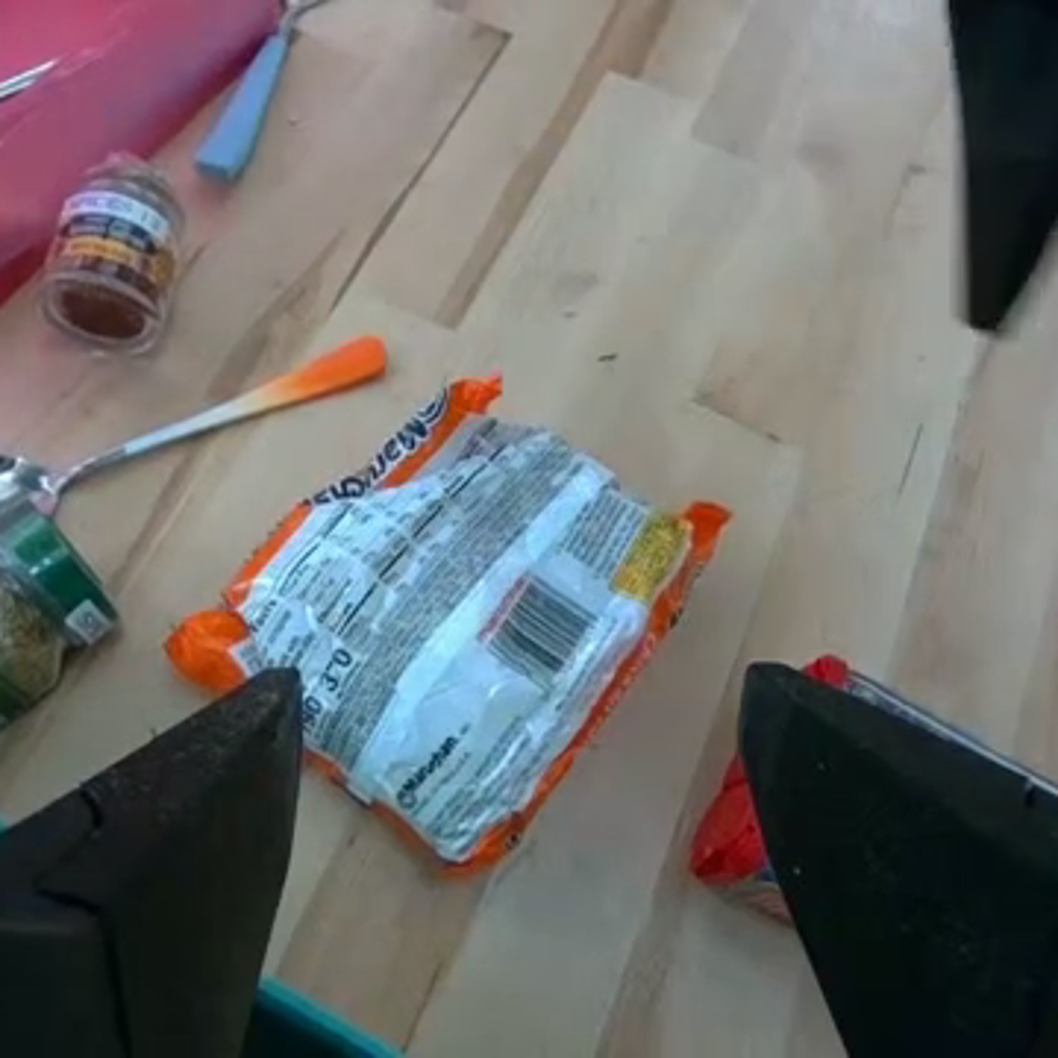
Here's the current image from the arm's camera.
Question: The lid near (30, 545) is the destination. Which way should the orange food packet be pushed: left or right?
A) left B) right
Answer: A

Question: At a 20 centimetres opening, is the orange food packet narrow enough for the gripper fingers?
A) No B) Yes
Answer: B

